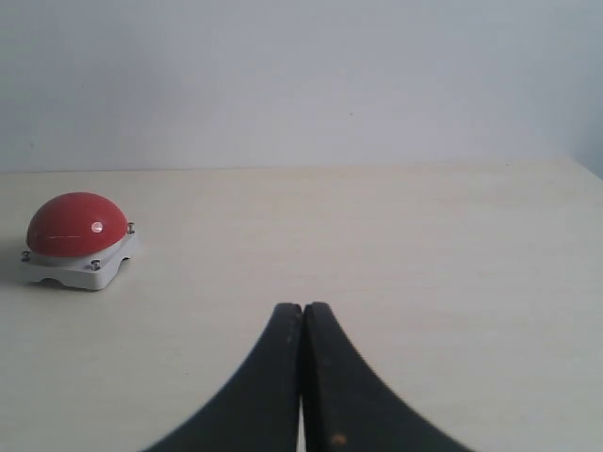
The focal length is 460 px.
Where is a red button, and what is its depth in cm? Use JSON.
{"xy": [76, 227], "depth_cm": 44.0}
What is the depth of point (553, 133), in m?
0.662
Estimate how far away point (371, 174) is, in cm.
66.2
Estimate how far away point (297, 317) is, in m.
0.106
